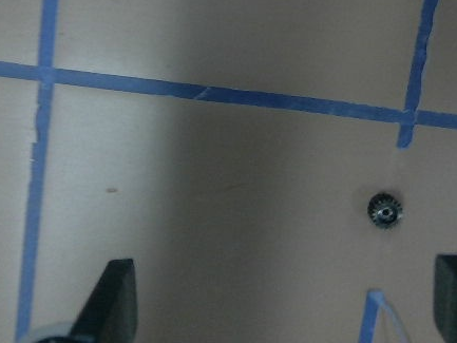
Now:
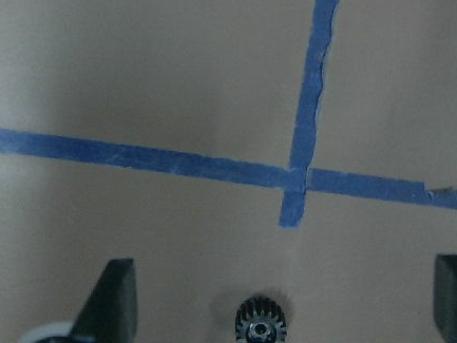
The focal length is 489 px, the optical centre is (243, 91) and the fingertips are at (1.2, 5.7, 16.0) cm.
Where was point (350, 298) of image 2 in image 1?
[441, 193]
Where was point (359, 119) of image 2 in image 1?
[448, 78]
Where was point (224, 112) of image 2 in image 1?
[363, 75]
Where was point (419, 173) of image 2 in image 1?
out of view
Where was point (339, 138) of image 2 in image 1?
[435, 91]
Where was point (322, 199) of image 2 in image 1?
[424, 130]
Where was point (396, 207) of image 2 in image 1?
out of view
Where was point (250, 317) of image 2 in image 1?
[379, 204]
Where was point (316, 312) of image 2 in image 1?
[418, 203]
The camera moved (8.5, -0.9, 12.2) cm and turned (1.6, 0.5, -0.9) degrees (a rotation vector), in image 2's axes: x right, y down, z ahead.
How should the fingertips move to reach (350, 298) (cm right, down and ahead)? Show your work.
Same point in image 1: (441, 193)
Lens distortion: small
Without the rotation = (441, 193) rotated by (-1.6, -0.5, 0.9) degrees = (436, 210)
Shift in y = 210 - 298 = -88 px
Pixels from centre = 210 - 91 = 119 px
Depth = (focal length * move down - pixels from centre * move ahead) / shift = (489 * (-0.9) - 119 * 12.2) / (-88) = (-440.1 - 1451.8) / (-88) = -1891.9 / (-88) = 21.5 cm
Right of the camera = (x - centre x) * depth / focal length = (350 - 243) * 21.5 / 489 = 4.7 cm
Down from the camera = (y - centre y) * depth / focal length = (298 - 91) * 21.5 / 489 = 9.1 cm
From the fingertips = (right, down, depth) - fingertips = (4.7, 9.1, 21.5) - (1.2, 5.7, 16.0) = (3.5, 3.4, 5.5) cm
If I closed now, would that point be between the fingertips? no
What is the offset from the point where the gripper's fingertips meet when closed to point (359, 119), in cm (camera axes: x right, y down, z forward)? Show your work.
Same point in image 1: (448, 78)
Lens distortion: small
Without the rotation = (448, 78) rotated by (-1.6, -0.5, 0.9) degrees = (443, 95)
Shift in x = 443 - 359 = 84 px
Pixels from centre = 443 - 243 = 200 px
Depth = (focal length * move right - pixels from centre * move ahead) / shift = (489 * 8.5 - 200 * 12.2) / 84 = (4156.5 - 2440) / 84 = 1716.5 / 84 = 20.4 cm
Right of the camera = (x - centre x) * depth / focal length = (359 - 243) * 20.4 / 489 = 4.8 cm
Down from the camera = (y - centre y) * depth / focal length = (119 - 91) * 20.4 / 489 = 1.2 cm
From the fingertips = (right, down, depth) - fingertips = (4.8, 1.2, 20.4) - (1.2, 5.7, 16.0) = (3.6, -4.5, 4.4) cm
If I closed now, would that point be between the fingertips? no
